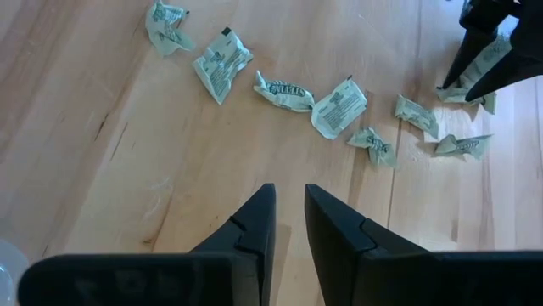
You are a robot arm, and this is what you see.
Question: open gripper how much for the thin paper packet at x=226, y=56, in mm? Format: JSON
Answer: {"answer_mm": 28}

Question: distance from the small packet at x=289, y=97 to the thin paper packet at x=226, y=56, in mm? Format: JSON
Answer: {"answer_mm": 55}

